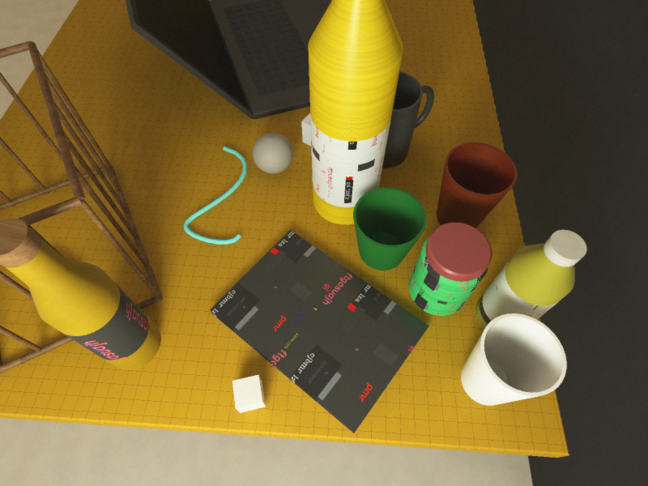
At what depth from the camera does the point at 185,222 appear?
1.842ft

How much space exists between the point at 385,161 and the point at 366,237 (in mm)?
185

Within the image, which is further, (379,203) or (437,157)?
(437,157)

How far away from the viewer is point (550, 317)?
1.01m

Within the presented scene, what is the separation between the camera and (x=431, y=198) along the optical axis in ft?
1.94

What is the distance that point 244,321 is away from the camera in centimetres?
48.6

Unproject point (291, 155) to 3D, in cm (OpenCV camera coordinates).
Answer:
(-4.6, -12.2, 58.7)

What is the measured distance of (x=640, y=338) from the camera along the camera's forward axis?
71.4 cm

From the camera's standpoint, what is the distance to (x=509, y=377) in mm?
454

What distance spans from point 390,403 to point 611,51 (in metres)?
0.84

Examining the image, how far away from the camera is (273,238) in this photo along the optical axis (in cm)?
55.6

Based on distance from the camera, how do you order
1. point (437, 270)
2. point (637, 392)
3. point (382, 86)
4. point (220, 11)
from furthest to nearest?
point (220, 11), point (637, 392), point (437, 270), point (382, 86)

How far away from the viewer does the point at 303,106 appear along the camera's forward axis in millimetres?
681

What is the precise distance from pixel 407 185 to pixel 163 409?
419mm

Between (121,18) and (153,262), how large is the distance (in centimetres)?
56.3

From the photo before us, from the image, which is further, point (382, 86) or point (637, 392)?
point (637, 392)

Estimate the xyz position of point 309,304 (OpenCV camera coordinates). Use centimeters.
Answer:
(-1.8, 7.3, 49.7)
